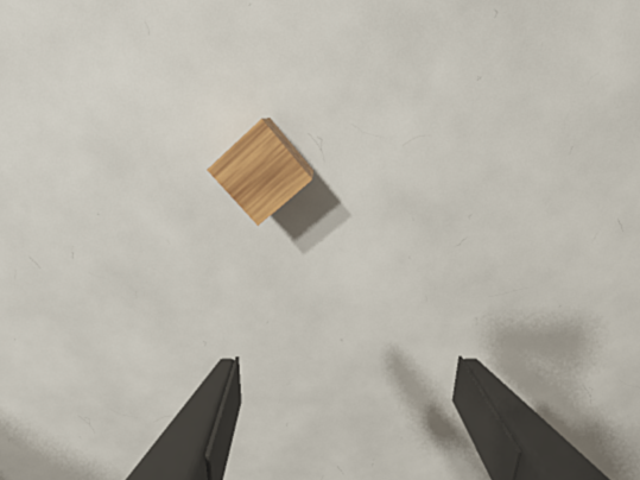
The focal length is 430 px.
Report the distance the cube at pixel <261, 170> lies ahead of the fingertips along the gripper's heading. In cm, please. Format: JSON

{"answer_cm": 11.3}

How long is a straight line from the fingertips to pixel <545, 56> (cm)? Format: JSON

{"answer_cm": 21.1}

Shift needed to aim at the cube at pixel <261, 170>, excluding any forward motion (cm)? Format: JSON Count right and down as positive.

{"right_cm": -3.4, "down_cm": -4.6}

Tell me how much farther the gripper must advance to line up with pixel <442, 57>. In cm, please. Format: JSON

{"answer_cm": 14.8}

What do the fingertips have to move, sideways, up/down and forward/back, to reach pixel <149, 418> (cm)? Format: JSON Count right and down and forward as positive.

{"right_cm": -13.0, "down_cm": 13.3, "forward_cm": 15.4}

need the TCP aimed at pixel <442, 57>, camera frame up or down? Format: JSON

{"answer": "up"}

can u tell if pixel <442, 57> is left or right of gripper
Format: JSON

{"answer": "right"}

